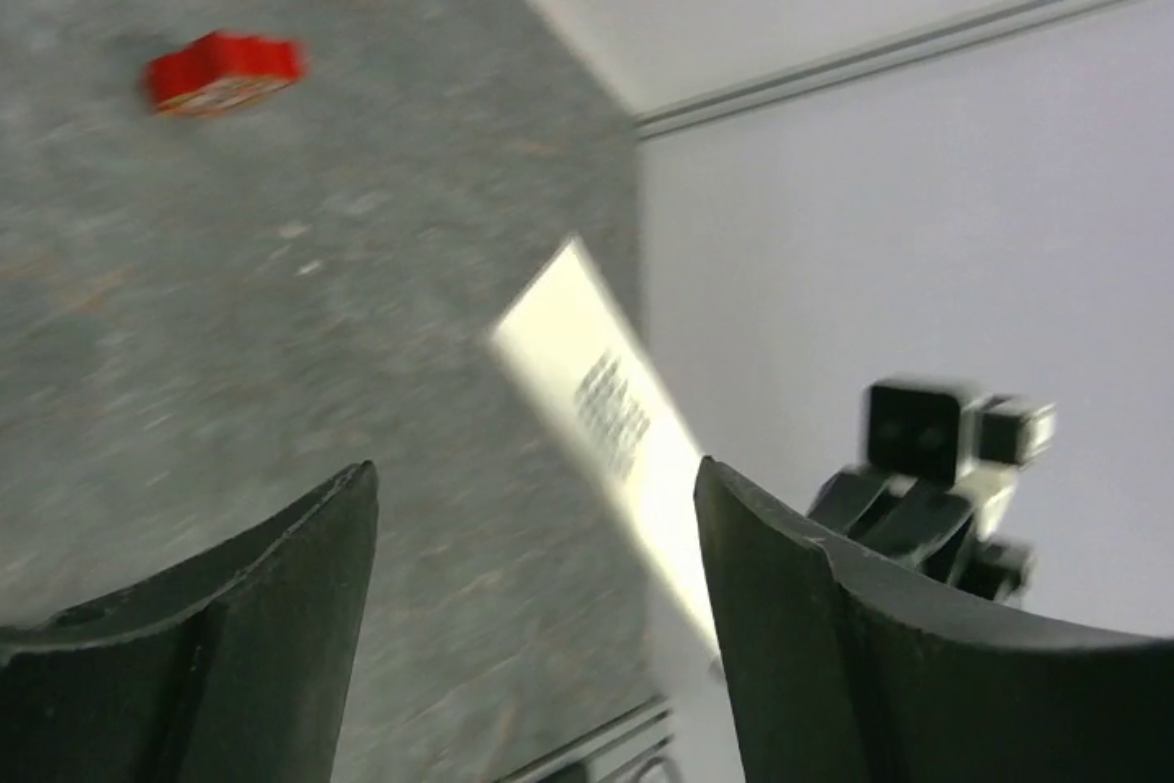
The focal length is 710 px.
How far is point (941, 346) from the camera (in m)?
0.73
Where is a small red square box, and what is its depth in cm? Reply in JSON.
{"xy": [227, 69], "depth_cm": 31.6}
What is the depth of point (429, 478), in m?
0.51
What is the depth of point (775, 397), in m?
0.81
